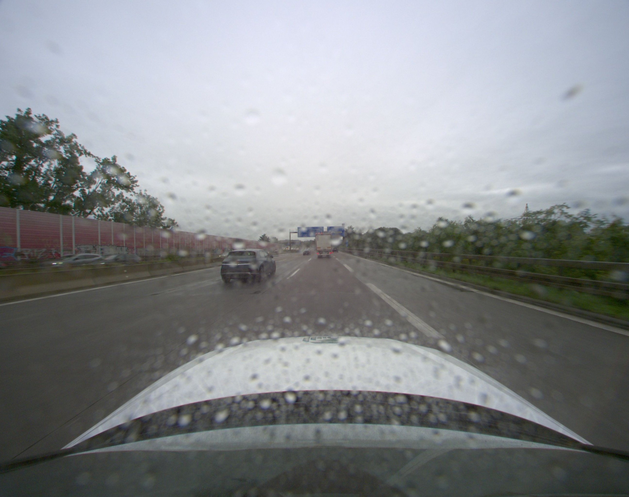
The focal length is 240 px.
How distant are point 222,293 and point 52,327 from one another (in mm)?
4555

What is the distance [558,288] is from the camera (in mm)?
6691

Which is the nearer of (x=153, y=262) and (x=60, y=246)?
(x=153, y=262)

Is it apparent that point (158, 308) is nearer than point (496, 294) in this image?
Yes

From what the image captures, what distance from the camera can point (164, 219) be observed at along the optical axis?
4483 cm

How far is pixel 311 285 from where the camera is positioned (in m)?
9.88

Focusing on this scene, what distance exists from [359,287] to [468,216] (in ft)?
96.5

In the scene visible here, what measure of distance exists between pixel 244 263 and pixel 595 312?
392 inches

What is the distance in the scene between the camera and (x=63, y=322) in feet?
17.4

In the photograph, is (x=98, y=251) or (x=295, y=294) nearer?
(x=295, y=294)

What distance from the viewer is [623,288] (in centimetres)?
487

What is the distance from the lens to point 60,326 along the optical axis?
492 cm

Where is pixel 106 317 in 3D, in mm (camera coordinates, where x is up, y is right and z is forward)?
(-1625, -5017, 5551)

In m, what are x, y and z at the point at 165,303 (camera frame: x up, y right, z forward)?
(-1.64, -4.52, 6.96)

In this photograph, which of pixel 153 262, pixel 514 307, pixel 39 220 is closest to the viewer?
pixel 514 307

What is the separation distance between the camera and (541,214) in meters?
14.6

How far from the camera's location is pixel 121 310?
20.3 ft

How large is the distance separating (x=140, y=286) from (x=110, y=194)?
145 ft

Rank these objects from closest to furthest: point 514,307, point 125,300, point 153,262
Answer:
1. point 514,307
2. point 125,300
3. point 153,262

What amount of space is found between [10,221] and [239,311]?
33408mm

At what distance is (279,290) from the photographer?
8.82m

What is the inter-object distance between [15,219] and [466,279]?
39.1 m

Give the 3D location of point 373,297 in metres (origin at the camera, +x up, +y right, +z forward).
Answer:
(-1.53, 1.67, 7.23)
